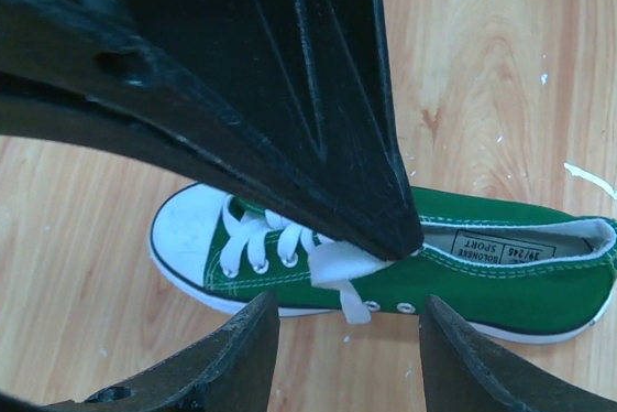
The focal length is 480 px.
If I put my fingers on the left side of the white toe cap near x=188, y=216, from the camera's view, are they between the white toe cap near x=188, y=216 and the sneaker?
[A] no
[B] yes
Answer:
A
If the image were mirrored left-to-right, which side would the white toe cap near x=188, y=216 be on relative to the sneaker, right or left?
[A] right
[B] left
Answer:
A
